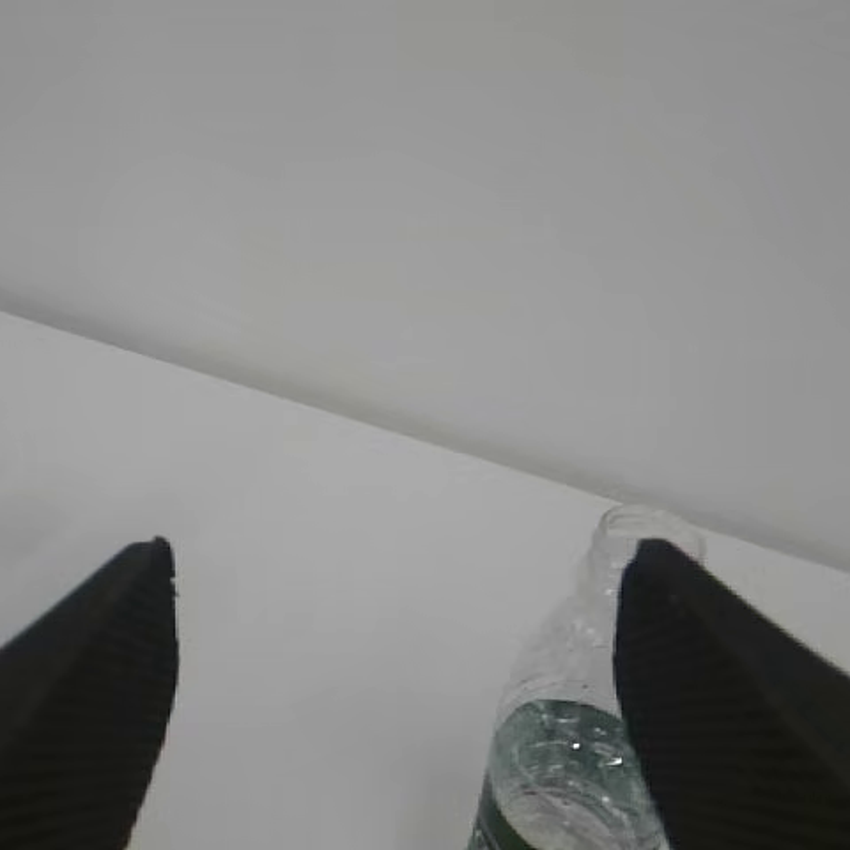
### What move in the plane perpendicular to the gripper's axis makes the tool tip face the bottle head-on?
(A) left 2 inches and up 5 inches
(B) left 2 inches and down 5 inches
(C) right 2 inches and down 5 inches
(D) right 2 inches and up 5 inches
C

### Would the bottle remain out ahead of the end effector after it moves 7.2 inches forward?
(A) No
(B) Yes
A

